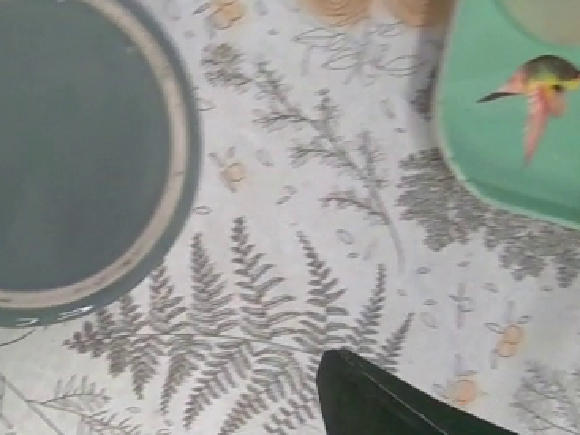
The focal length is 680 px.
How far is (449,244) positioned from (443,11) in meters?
0.104

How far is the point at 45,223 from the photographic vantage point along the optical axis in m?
0.176

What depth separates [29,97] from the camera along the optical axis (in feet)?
0.570

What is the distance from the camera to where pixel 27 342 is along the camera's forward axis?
0.253m

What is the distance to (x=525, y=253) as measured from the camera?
355mm

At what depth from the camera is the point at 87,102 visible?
18.0 centimetres

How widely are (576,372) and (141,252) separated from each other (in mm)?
268

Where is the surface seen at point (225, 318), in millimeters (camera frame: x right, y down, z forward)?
(-28, 43, 289)

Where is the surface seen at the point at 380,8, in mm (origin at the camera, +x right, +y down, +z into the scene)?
(37, -90, 316)

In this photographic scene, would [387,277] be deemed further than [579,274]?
No

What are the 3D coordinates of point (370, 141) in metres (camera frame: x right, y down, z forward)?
(0.033, -0.033, 0.316)

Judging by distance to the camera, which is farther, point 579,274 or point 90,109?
point 579,274

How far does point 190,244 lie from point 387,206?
0.308ft

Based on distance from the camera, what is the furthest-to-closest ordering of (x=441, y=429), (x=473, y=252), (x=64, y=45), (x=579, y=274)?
1. (x=579, y=274)
2. (x=473, y=252)
3. (x=64, y=45)
4. (x=441, y=429)

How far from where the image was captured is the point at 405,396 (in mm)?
116

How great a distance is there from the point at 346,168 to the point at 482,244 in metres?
0.080

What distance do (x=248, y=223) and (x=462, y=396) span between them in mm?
139

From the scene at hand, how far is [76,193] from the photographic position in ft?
0.589

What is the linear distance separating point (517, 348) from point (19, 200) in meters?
0.266

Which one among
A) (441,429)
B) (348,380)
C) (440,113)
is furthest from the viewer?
(440,113)

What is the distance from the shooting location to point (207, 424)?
0.287 metres

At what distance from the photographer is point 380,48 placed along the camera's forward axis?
1.040 feet

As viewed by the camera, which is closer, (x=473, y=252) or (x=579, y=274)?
(x=473, y=252)
